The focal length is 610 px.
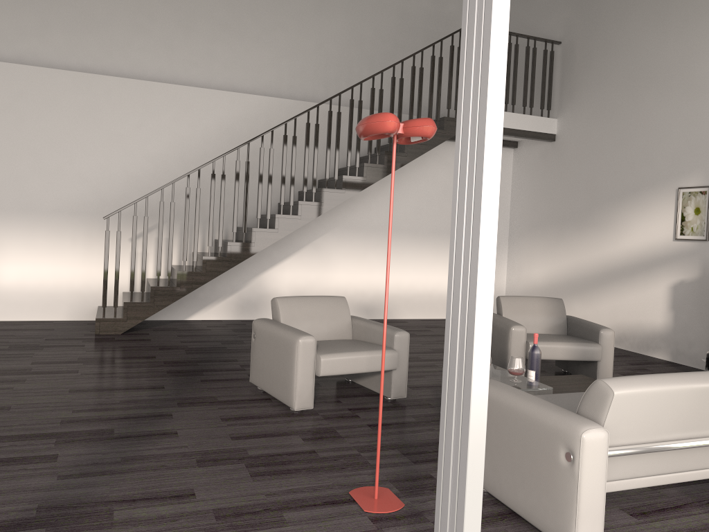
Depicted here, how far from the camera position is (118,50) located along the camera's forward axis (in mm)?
8459

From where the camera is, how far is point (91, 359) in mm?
5473

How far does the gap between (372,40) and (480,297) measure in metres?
8.83

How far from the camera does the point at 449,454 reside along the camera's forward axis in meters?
1.73

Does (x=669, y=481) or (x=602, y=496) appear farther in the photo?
(x=669, y=481)

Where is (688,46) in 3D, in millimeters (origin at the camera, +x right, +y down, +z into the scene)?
(3674, -2156, 6748)

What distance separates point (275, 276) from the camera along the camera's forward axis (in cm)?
835

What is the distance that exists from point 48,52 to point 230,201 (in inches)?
124

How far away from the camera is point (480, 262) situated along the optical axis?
1.64 m

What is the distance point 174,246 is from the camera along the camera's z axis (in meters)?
7.86

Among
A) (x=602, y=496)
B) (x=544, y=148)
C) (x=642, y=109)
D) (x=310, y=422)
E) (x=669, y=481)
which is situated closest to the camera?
(x=602, y=496)

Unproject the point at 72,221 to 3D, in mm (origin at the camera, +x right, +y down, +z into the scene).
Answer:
(-3409, -253, 7414)

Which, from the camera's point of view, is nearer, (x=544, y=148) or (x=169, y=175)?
(x=169, y=175)

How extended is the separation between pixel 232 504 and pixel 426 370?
320 centimetres

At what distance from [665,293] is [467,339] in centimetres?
613

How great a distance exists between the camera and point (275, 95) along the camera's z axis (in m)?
9.27

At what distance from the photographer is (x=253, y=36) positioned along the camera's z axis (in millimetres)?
9119

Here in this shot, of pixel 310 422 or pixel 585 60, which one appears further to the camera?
pixel 585 60

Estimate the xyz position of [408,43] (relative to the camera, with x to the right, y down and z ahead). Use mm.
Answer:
(878, -3242, 10039)

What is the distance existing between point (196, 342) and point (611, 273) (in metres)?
5.06

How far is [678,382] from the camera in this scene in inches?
102

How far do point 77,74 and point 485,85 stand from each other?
699 centimetres

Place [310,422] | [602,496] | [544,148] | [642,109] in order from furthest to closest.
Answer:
[544,148] > [642,109] > [310,422] > [602,496]
